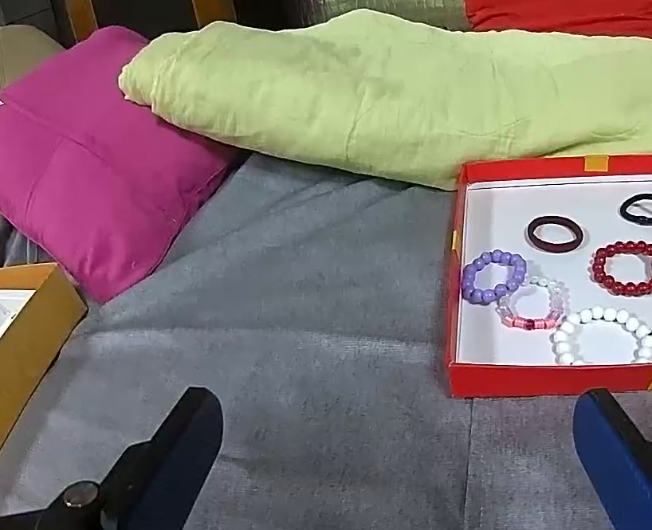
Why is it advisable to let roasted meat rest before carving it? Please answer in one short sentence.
Resting helps the meat retain its juices when it is carved.
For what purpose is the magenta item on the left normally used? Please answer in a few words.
Resting or supporting the body
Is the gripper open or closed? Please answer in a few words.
It is open.
I'd like to know the distance between the red tray at (634, 379) and the grey blanket at (314, 470). Answer in mm.
Roughly 196 millimetres
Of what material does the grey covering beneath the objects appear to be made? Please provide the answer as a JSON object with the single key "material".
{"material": "fabric"}
